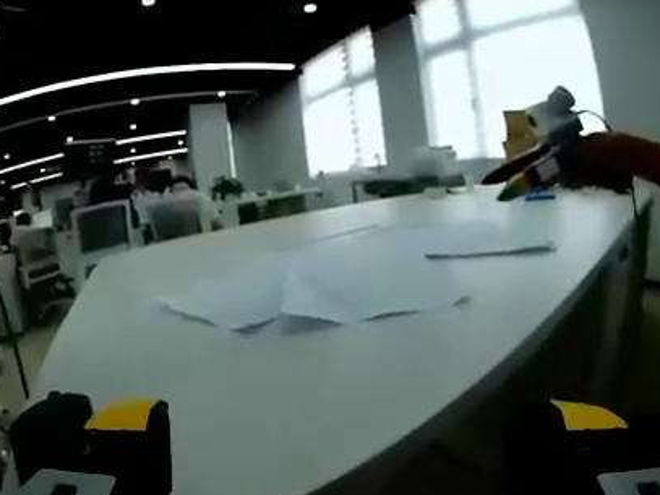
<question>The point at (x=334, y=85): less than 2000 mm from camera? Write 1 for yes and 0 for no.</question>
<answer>0</answer>
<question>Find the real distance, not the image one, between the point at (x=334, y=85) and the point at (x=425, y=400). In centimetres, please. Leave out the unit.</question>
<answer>465.3</answer>
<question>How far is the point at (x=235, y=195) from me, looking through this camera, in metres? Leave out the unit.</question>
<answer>3.866</answer>
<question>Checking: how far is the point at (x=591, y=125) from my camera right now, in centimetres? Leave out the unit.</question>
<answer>183.9</answer>
